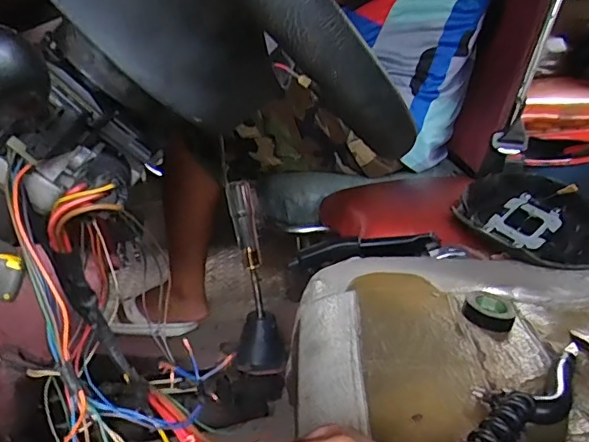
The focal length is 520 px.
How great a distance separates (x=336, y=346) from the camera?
0.508 m

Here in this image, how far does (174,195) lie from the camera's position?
44.33 inches

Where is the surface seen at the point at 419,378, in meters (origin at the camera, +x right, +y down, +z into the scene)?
(0.110, 0.139, 0.454)

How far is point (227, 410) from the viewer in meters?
0.944

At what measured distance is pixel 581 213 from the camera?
2.384ft

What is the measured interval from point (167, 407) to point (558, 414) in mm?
310

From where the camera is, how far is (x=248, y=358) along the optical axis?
92.9 centimetres

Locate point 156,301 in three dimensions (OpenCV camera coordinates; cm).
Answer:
(-30.3, 17.9, 117.8)

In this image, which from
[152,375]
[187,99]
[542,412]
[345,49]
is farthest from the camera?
[152,375]

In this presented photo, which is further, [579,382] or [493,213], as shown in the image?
[493,213]

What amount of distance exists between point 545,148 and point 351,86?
1157mm

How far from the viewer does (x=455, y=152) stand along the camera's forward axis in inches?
46.33

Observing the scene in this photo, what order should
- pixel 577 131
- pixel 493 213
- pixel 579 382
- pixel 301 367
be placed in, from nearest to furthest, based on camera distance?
pixel 579 382 → pixel 301 367 → pixel 493 213 → pixel 577 131

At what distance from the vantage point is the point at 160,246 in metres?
1.160

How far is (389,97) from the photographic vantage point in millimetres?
253

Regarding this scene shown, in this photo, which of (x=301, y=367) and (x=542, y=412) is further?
(x=301, y=367)

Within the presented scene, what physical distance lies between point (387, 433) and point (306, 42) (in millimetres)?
310

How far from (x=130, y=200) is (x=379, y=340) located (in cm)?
77.7

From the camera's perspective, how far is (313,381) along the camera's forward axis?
0.485 metres

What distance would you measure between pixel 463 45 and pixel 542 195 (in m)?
0.430

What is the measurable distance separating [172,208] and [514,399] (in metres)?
0.882

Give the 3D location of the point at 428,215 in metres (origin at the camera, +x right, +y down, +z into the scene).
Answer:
(0.225, -0.008, 0.868)

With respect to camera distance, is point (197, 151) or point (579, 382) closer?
point (579, 382)
